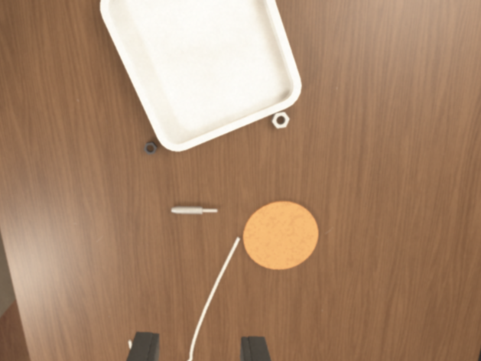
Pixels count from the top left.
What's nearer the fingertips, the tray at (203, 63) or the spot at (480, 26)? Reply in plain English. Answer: My pick is the tray.
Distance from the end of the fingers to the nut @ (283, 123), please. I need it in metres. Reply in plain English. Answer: Around 0.304 meters, I'd say.
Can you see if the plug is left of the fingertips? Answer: yes
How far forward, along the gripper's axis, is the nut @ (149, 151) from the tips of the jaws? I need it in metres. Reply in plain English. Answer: About 0.289 meters.
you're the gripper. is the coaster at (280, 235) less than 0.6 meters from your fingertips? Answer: yes
